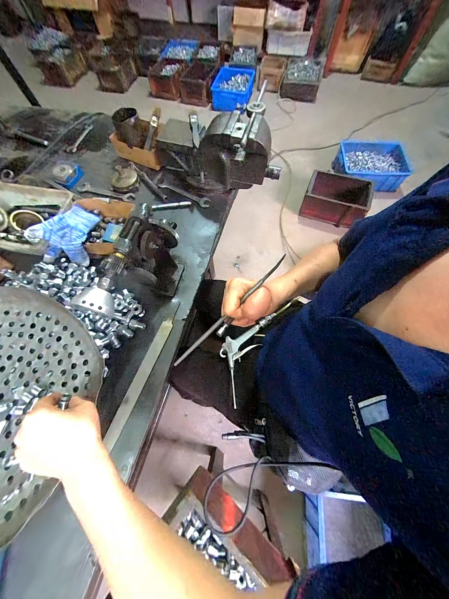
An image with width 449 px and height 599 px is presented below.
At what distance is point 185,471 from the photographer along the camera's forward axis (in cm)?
81.8

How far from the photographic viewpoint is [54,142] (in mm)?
678

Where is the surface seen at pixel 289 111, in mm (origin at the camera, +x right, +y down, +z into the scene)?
(598, -1737, 1841)

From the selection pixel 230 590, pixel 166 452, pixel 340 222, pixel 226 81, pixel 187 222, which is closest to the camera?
pixel 230 590

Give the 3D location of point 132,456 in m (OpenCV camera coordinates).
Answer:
(-0.160, 0.271, 0.364)

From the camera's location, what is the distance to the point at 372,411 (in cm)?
17.8

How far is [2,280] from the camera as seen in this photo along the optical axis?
47.8cm

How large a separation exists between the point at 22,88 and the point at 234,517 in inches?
69.77

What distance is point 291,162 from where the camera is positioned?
1.560 metres

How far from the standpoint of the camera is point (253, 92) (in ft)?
6.565

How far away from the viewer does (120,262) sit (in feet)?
1.011

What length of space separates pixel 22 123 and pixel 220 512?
50.97 inches

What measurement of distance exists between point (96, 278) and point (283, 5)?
2.680 m

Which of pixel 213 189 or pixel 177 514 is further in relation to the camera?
pixel 213 189

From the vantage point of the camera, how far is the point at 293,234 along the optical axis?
1.204 m

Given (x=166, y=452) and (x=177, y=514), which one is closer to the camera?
(x=177, y=514)

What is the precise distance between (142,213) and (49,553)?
54.2 centimetres

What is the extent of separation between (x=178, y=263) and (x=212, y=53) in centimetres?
223.5

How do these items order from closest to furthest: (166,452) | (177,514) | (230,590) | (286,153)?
(230,590) < (177,514) < (166,452) < (286,153)

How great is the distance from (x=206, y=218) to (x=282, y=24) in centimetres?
250.8

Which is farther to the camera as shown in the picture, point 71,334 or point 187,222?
point 187,222

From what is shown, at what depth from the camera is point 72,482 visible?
22.6 centimetres

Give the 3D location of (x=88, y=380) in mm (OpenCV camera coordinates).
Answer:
(-229, 136, 351)
